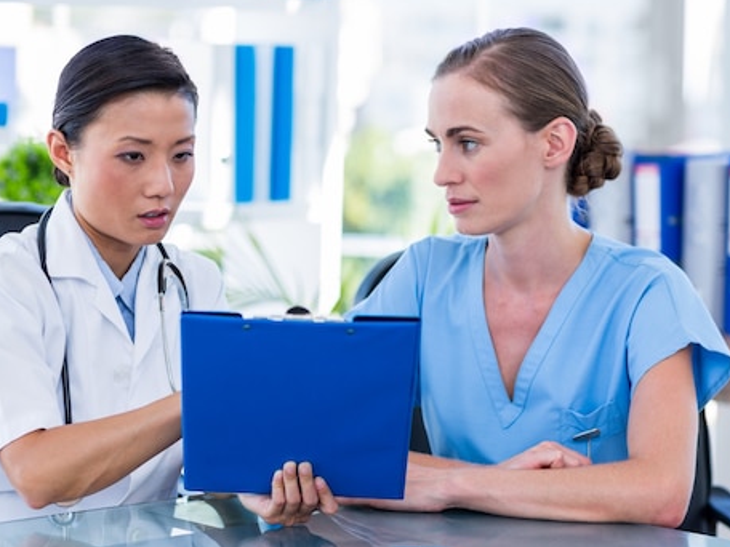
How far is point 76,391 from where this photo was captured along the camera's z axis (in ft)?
6.51

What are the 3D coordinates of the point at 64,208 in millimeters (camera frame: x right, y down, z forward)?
(-410, -89, 2039)

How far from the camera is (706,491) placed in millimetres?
2381

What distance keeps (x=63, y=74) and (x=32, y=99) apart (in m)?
2.28

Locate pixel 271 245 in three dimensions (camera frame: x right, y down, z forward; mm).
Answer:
(-214, -64, 3411)

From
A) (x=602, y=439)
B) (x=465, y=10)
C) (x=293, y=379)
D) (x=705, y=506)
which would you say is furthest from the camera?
(x=465, y=10)

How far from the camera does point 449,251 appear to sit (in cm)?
216

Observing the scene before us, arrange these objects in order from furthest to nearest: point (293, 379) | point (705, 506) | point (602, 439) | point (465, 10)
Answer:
point (465, 10) → point (705, 506) → point (602, 439) → point (293, 379)

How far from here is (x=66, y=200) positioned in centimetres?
206

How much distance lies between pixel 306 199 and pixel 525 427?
143 centimetres

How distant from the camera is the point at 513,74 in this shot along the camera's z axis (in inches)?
78.3

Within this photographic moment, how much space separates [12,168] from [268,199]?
613 millimetres

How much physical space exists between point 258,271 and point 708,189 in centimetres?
101

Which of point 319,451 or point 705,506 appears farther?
point 705,506

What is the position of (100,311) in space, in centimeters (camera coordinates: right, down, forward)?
(-36, 5, 201)

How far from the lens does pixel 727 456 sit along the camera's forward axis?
12.6 ft

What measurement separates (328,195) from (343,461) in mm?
1804

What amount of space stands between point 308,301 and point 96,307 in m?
1.35

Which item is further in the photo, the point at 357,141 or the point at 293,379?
the point at 357,141

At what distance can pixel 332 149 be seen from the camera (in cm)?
332

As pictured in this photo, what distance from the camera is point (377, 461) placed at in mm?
1609

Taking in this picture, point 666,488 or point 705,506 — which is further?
point 705,506

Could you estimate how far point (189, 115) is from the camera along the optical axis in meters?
2.03
